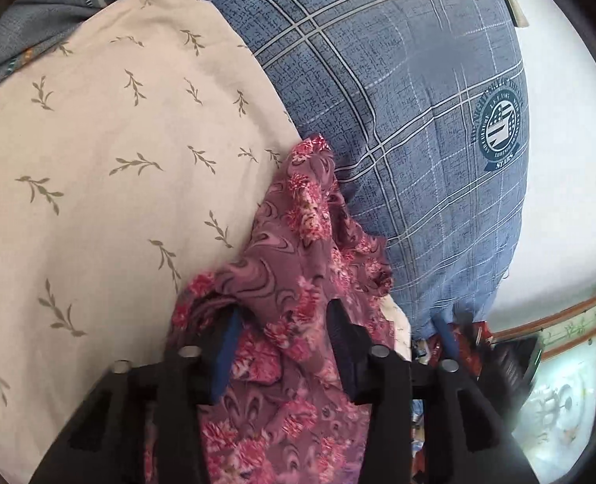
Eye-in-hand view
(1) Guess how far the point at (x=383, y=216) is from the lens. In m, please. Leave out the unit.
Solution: 0.290
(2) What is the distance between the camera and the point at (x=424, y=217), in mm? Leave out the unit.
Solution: 308
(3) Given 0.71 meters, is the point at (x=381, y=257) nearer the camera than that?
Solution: yes
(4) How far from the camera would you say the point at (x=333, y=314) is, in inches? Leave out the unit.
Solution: 4.3
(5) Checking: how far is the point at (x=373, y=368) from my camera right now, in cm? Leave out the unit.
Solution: 7.3
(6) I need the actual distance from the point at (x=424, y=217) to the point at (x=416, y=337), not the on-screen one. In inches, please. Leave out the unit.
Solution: 20.6
